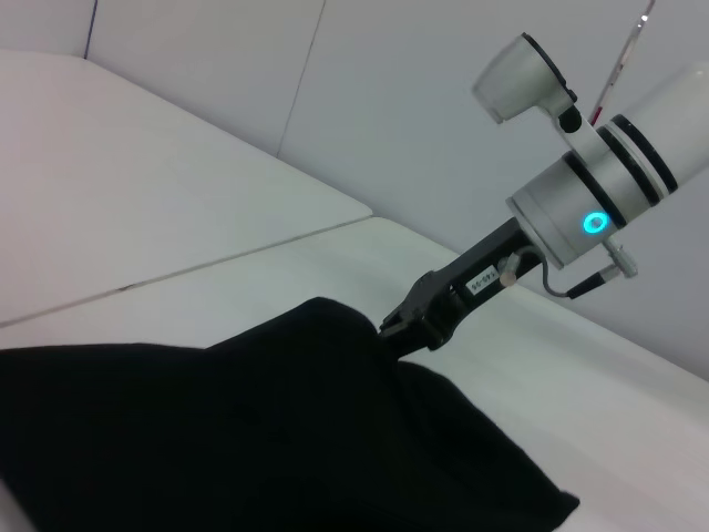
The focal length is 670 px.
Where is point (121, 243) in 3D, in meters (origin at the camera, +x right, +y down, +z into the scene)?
(-0.195, -0.024, 0.586)

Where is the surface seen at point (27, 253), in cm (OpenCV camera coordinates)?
(-24.2, -1.3, 51.6)

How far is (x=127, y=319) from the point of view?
484 millimetres

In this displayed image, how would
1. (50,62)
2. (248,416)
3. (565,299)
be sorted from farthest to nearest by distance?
(50,62) > (565,299) > (248,416)

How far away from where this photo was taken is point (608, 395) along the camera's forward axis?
2.150 ft

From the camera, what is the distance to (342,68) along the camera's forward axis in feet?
3.049

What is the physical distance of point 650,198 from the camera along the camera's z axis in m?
0.427

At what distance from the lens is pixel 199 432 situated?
399mm

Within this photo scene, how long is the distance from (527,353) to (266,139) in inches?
20.67

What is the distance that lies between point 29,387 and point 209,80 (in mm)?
735

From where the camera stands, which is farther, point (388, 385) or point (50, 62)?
point (50, 62)

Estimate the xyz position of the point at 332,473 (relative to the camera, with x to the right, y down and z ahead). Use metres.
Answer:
(-0.008, 0.121, 0.401)

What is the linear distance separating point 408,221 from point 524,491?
1.731ft

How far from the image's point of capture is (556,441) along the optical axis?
21.17 inches

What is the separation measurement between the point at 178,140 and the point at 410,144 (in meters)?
0.310

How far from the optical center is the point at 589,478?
0.507 meters

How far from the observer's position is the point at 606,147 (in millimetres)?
424

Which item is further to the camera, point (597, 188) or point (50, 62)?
point (50, 62)

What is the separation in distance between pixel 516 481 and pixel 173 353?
9.70 inches

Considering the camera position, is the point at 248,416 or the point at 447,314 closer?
the point at 248,416

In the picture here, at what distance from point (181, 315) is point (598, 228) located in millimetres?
304

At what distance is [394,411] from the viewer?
0.471 metres

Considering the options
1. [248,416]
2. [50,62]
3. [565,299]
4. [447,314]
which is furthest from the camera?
[50,62]
